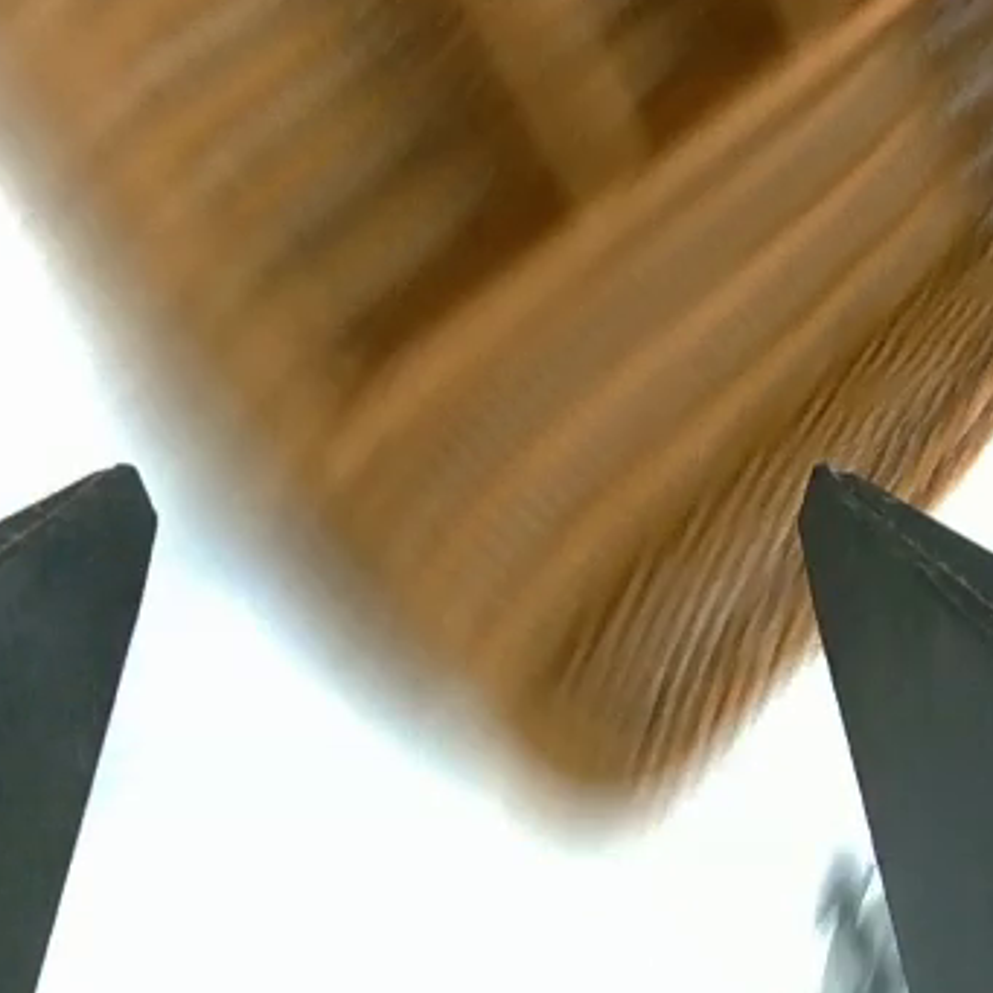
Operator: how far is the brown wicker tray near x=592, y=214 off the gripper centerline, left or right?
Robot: right: 2.3 centimetres
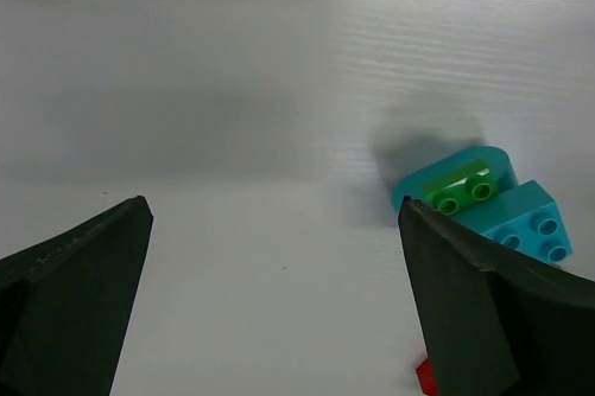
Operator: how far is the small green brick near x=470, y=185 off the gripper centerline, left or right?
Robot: right: 8.6 centimetres
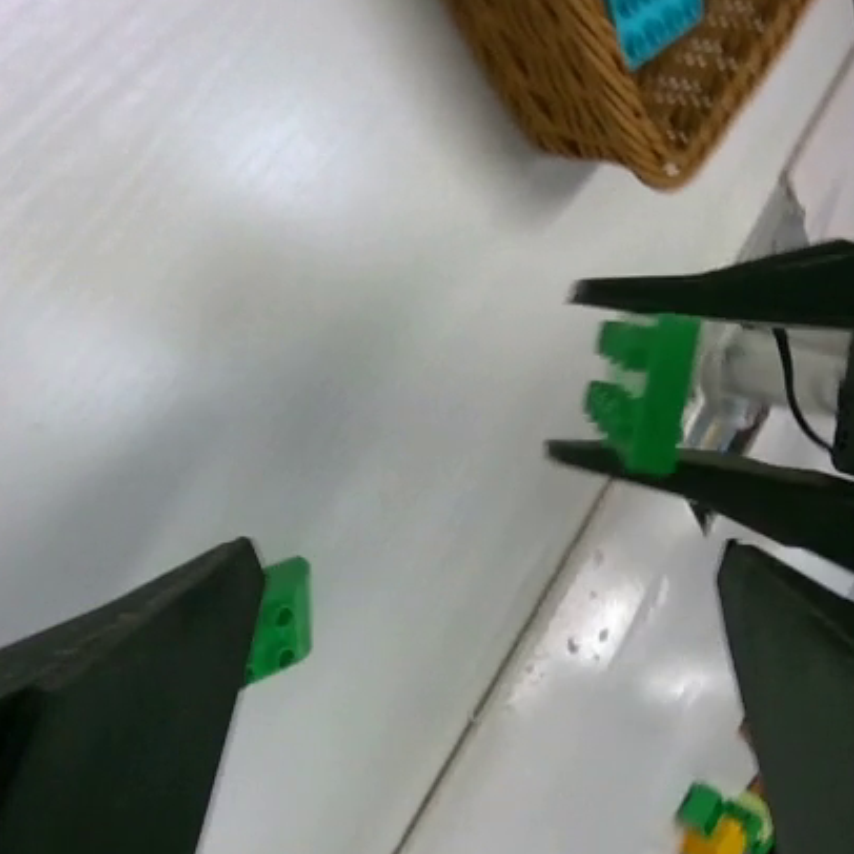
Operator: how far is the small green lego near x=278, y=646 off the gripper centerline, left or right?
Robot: left: 7.7 centimetres
